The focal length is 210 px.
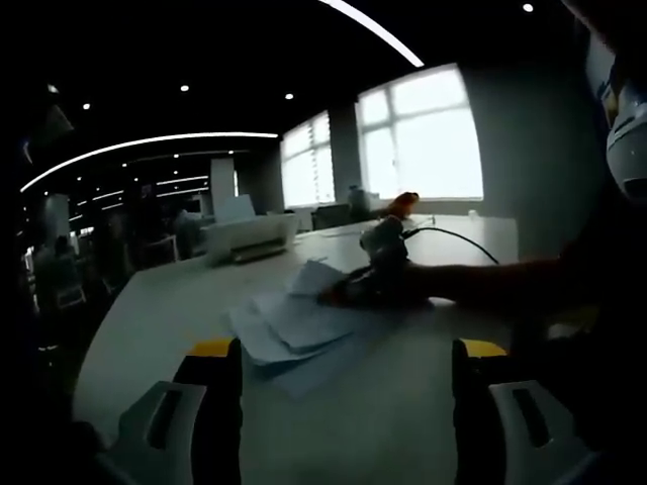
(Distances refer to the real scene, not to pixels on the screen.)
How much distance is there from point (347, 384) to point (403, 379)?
59mm

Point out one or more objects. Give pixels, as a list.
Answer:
- cable [463, 237]

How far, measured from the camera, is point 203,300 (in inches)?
15.95

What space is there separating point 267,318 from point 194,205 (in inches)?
252.20

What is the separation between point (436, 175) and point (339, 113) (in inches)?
79.15

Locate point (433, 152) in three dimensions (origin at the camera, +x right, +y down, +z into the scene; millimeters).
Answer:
(1089, -1099, 2255)

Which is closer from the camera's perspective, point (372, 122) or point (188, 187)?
point (372, 122)

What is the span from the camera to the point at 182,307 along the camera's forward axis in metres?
0.36

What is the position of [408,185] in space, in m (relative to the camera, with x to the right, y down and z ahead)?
(0.854, -0.746, 2.617)

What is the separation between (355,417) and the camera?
141 millimetres

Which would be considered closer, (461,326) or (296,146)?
(461,326)

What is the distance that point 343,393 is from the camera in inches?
6.84

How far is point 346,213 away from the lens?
2.07 metres

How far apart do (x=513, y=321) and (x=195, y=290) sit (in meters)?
0.69

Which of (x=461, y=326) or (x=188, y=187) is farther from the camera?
(x=188, y=187)

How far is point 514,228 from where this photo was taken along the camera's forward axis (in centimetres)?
97.5

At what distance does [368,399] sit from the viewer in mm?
163

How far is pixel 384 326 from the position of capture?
290 millimetres
